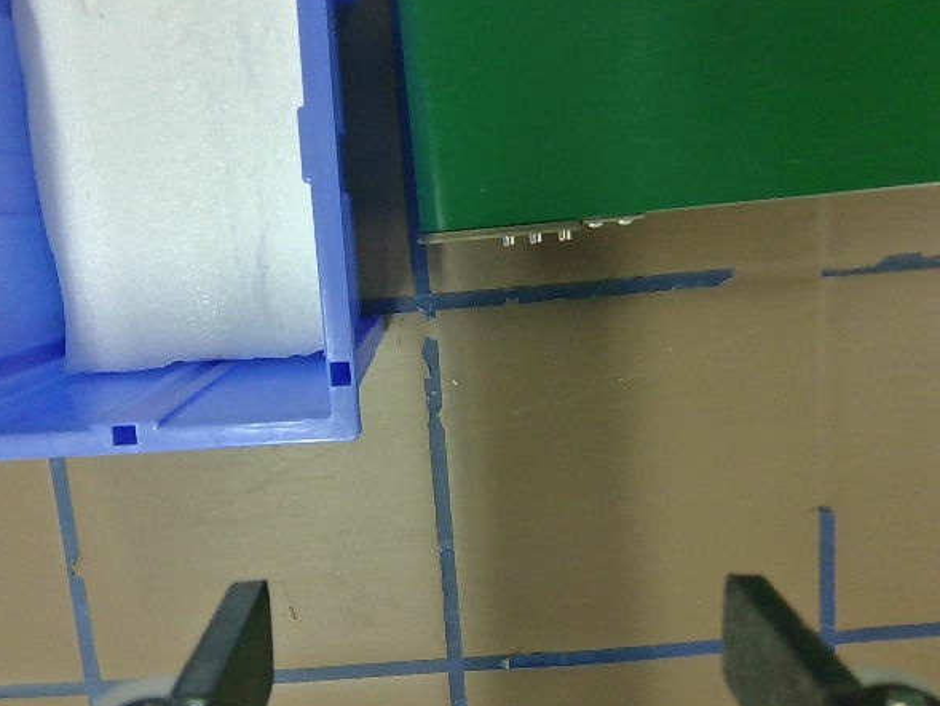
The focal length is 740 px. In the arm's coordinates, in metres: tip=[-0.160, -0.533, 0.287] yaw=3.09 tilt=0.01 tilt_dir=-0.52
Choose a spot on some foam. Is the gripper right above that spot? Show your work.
Foam: pixel (161, 63)
Going straight down, the gripper lands at: (462, 372)
Gap right in the image ≈ -0.158 m
Gap up in the image ≈ 0.176 m
Image right, in the arm's axes = (cos(yaw), sin(yaw)) = (cos(3.09), sin(3.09)) = (-0.999, 0.052)
Image up, in the arm's axes = (-sin(yaw), cos(yaw)) = (-0.052, -0.999)
Move = gap right × image right + gap up × image up = -0.158 × (-0.999, 0.052) + 0.176 × (-0.052, -0.999) = (0.149, -0.184) m
New position = tip + move = (-0.160, -0.533) + (0.149, -0.184) = (-0.011, -0.717) m
Distance to move = √(0.149² + (-0.184)²) = 0.237 m
Lined up (within 0.02 m)? 0.237 ≥ 0.02, so no
